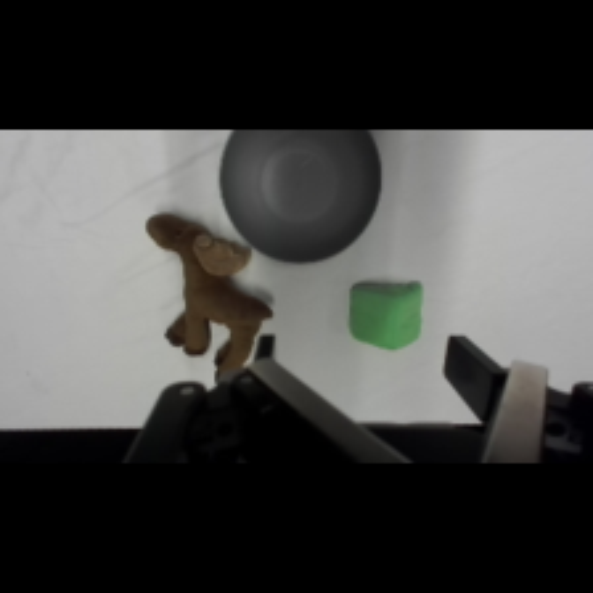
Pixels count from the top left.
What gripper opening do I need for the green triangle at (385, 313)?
It measures about 9.8 centimetres.
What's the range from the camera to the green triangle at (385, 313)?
Close to 42.1 centimetres.
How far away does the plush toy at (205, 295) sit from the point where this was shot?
39.2 centimetres, roughly.
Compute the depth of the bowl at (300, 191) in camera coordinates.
Its depth is about 39.1 centimetres.
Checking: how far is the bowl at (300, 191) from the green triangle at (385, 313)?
Around 19.0 centimetres, point to point.
